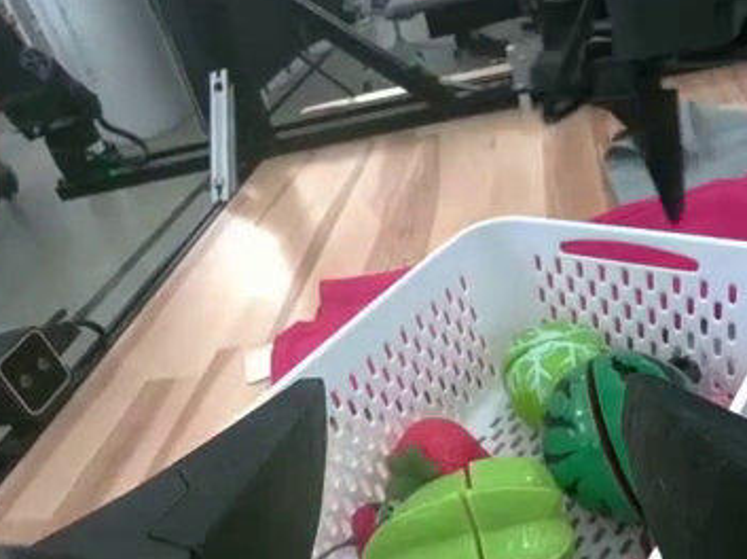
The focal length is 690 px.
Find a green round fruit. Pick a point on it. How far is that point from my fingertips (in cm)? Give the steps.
Where the fingertips would meet: at (478, 401), depth ≈ 10.9 cm
Green round fruit: at (585, 447), depth ≈ 25.4 cm
Ahead = object depth - fingertip depth = 25.4 - 10.9 = 14.5 cm
Right of the fingertips ≈ 5.4 cm
Down from the fingertips ≈ 4.2 cm
Straight-line distance = √(ahead² + right² + down²) = √(14.5² + 5.4² + 4.2²) = 16.0 cm
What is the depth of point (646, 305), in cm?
27.3
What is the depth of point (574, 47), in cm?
36.1
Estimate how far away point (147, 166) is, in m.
0.838
